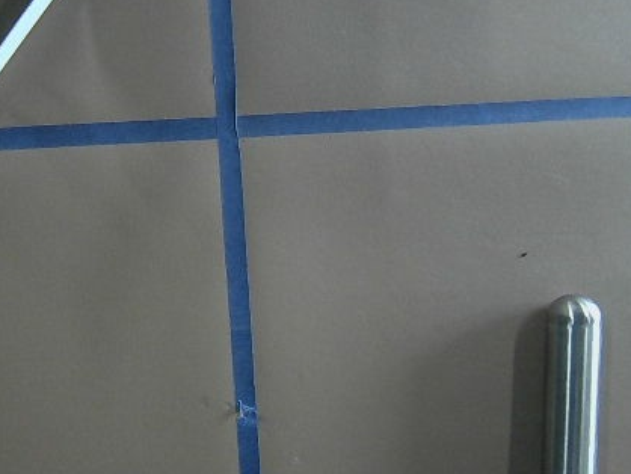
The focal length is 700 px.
Taking depth into account, what's the distance between pixel x=335, y=390 and pixel x=512, y=260? -> 0.104 m
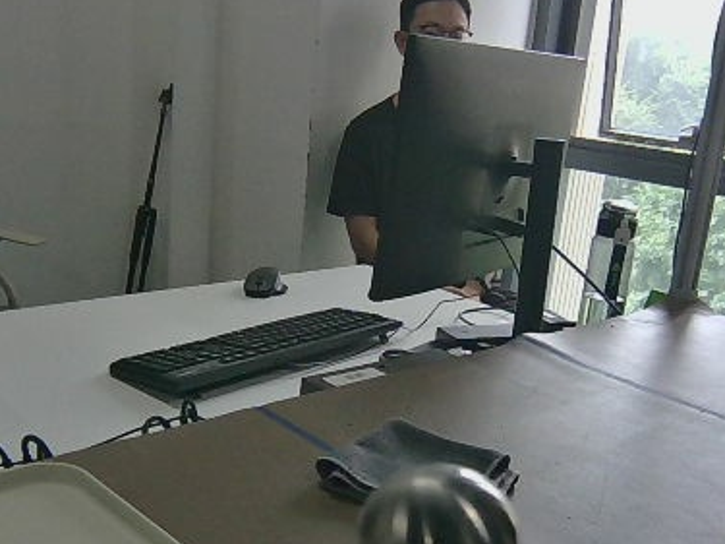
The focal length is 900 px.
Taking depth into account, what's the distance between pixel x=308, y=508 and pixel x=718, y=91? -> 0.919 m
